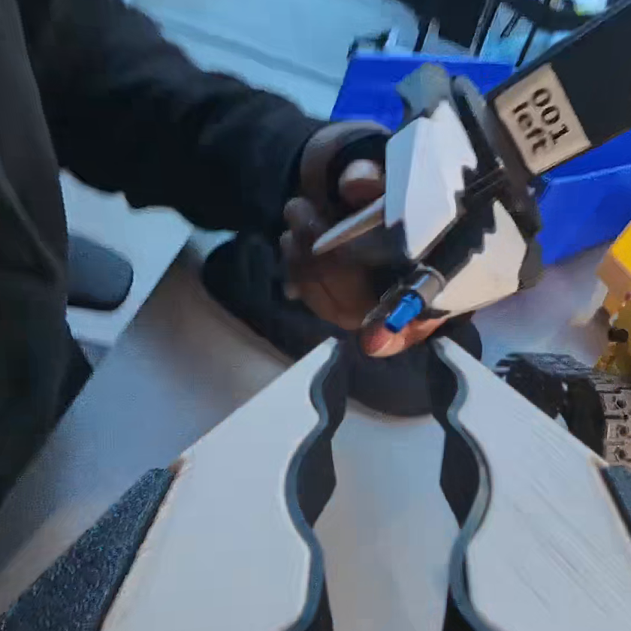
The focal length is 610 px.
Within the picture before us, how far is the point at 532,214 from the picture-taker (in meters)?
0.254

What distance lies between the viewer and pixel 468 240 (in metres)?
0.189

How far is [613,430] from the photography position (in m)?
0.272

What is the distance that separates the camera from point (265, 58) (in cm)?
307.4

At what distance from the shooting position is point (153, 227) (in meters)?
1.725

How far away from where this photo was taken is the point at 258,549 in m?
0.078
